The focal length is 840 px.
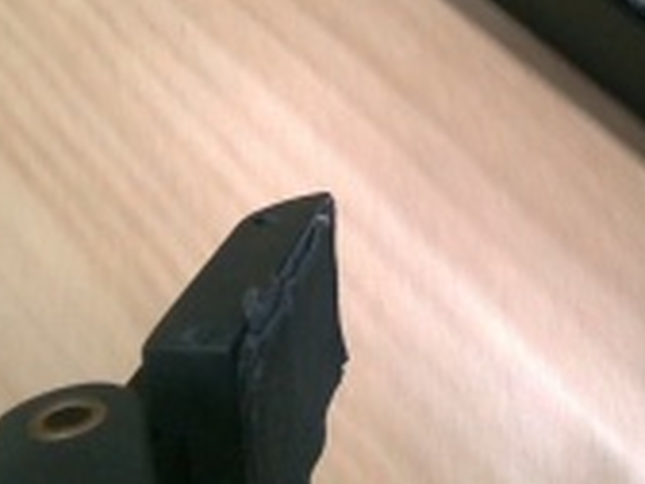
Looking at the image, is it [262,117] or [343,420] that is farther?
[262,117]

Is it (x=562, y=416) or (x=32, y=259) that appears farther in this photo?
(x=32, y=259)

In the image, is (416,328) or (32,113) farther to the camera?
(32,113)

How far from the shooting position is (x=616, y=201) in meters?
0.177

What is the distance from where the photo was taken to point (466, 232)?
0.588 feet

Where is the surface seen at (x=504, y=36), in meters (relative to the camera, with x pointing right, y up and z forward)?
(0.045, 0.051, 0.199)

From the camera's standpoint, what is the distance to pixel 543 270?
0.568 feet

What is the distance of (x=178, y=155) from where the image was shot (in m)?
0.198

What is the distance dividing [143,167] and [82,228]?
1.8cm

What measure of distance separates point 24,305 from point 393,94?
0.297 feet

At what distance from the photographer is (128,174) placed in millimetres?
197

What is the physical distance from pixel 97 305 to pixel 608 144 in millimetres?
116

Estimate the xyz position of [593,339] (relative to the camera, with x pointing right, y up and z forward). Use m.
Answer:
(0.055, -0.020, 0.165)

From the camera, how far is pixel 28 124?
0.678 feet

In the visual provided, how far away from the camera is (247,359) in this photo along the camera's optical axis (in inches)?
2.82

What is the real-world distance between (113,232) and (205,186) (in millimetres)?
21

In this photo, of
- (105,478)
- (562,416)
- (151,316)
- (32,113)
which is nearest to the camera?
(105,478)

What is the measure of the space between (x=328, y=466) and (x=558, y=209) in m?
0.072

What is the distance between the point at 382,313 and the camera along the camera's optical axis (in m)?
0.175

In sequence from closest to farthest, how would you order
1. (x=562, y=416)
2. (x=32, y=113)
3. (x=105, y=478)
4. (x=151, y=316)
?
(x=105, y=478) → (x=562, y=416) → (x=151, y=316) → (x=32, y=113)

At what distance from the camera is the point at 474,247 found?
177mm

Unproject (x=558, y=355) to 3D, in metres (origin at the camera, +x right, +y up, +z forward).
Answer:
(0.048, -0.023, 0.165)

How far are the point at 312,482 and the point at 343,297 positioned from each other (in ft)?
0.121
